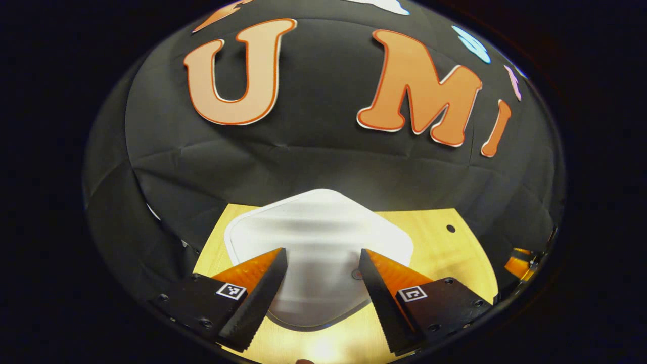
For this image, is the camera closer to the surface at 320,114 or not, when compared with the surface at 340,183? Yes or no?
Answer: Yes
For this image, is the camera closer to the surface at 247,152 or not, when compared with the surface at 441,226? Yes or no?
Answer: Yes
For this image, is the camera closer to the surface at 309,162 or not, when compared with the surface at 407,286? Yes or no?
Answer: No
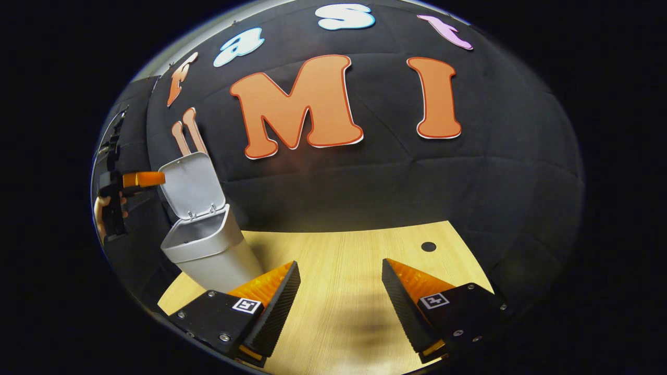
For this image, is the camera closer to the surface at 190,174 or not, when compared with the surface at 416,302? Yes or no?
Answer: No
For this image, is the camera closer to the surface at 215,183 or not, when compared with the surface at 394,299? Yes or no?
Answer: No
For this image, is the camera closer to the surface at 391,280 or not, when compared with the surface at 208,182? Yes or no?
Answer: Yes
